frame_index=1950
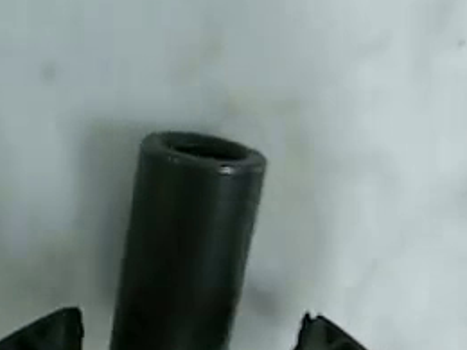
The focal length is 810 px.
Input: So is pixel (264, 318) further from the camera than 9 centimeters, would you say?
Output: yes
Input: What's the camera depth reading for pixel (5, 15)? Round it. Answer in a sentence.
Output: In this image, the depth of pixel (5, 15) is roughly 11 centimeters.
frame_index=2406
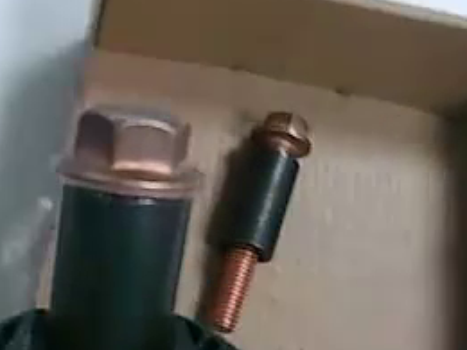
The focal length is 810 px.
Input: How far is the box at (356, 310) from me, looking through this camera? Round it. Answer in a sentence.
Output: The distance from the camera to the box at (356, 310) is 27 centimeters.
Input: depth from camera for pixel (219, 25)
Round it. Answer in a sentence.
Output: From where the picture was taken, pixel (219, 25) is about 27 centimeters away.
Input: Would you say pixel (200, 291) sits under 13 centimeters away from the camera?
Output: no
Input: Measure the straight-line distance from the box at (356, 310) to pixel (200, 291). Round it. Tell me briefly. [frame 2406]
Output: From the box at (356, 310) to pixel (200, 291) it is 5 centimeters.
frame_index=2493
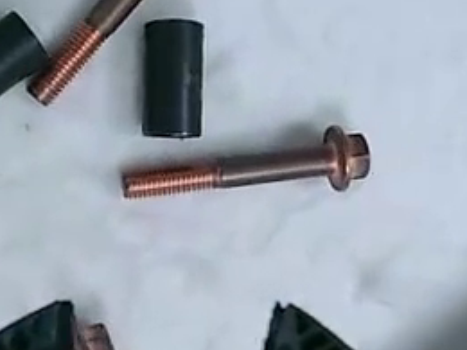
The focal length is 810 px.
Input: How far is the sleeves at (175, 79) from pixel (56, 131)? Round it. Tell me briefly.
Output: Straight-line distance, the sleeves at (175, 79) to pixel (56, 131): 4 centimeters.
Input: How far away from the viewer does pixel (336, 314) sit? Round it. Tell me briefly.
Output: Pixel (336, 314) appears at a camera distance of 26 centimeters.
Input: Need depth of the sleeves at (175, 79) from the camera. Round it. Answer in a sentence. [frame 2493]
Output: The picture puts the sleeves at (175, 79) at a depth of 23 centimeters.
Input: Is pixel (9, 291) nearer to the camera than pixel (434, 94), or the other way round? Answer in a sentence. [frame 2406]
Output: In the comparison between pixel (434, 94) and pixel (9, 291), the closer to the camera is pixel (9, 291).
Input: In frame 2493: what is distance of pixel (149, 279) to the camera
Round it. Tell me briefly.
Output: Pixel (149, 279) has a depth from the camera of 24 centimeters.
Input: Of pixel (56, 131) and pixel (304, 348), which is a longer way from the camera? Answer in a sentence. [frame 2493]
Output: Comparing pixel (56, 131) with pixel (304, 348), the object at greater depth is pixel (56, 131).
